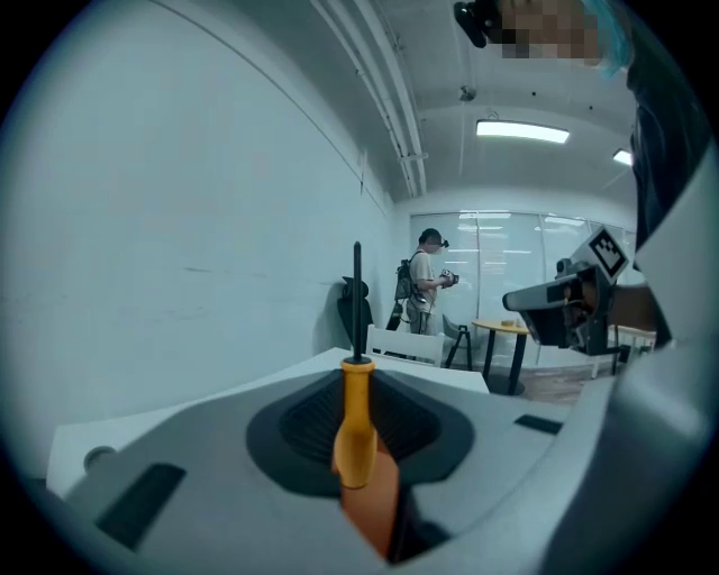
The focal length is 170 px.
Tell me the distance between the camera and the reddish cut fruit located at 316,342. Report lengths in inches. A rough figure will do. I can't tell, because I don't see any reddish cut fruit.
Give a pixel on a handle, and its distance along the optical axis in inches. 355,425, 4 inches
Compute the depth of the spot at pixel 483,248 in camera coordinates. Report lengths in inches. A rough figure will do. 86 inches
